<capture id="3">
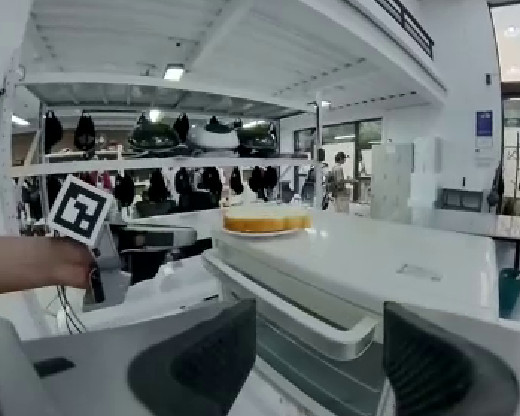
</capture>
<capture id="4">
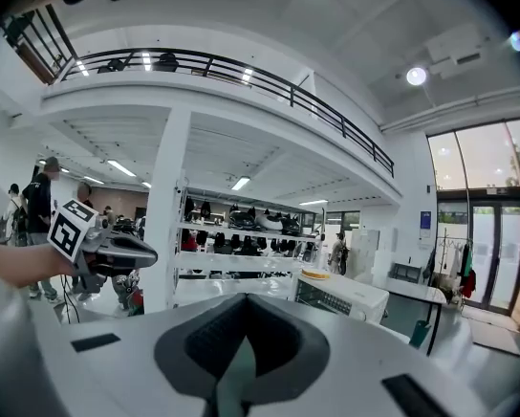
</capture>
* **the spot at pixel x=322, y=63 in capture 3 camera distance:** 2.71 metres
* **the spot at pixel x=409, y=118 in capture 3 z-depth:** 3.54 metres
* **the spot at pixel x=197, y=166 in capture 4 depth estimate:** 3.34 metres
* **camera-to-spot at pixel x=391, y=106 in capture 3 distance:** 3.82 metres
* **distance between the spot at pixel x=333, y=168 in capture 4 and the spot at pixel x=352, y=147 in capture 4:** 0.50 metres
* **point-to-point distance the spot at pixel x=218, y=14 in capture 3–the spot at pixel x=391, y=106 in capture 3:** 3.76 metres
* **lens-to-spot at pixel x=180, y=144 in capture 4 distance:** 1.24 metres
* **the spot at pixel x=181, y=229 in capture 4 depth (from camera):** 1.77 metres
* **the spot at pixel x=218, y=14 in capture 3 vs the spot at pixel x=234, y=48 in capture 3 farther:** The spot at pixel x=234, y=48 in capture 3
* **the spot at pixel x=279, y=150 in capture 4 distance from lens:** 2.36 metres
